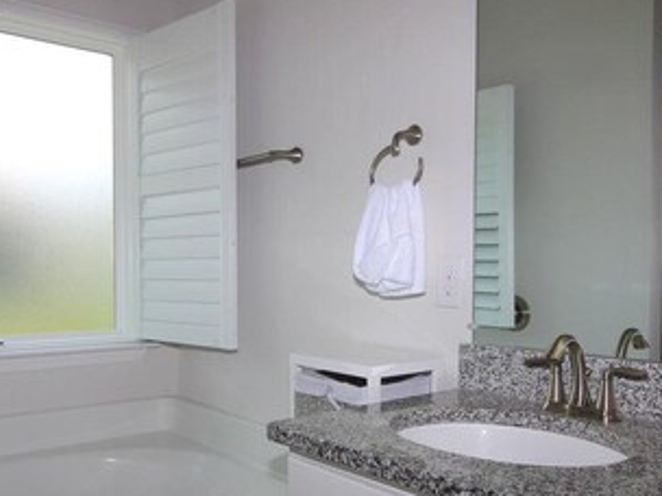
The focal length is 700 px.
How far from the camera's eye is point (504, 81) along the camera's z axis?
1.71 metres

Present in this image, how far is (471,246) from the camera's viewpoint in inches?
68.3

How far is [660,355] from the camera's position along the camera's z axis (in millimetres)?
1406

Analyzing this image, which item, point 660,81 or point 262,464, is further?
point 262,464

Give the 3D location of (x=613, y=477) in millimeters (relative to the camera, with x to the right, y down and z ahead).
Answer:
(402, 330, 992)

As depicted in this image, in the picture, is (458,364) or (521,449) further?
(458,364)

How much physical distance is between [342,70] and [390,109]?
0.24 meters

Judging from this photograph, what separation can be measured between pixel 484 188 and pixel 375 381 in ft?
1.76

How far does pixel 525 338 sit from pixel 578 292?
0.52 feet

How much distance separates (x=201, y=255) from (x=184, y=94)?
552 millimetres

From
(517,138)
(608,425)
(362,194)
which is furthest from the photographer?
(362,194)

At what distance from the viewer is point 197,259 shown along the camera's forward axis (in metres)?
2.36

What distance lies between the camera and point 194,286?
237 centimetres

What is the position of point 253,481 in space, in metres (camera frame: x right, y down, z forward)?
(-0.23, 0.70, 2.05)

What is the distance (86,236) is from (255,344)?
31.8 inches

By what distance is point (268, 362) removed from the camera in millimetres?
2353

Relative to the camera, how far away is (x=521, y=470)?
3.39 ft

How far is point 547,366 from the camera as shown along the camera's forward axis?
4.89 feet

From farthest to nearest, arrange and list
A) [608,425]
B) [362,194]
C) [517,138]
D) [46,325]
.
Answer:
[46,325] → [362,194] → [517,138] → [608,425]

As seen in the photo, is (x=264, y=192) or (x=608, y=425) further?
(x=264, y=192)

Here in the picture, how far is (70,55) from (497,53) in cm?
167

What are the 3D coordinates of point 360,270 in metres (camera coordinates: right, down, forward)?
(0.08, 0.07, 1.89)

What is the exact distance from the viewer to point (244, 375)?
245 cm
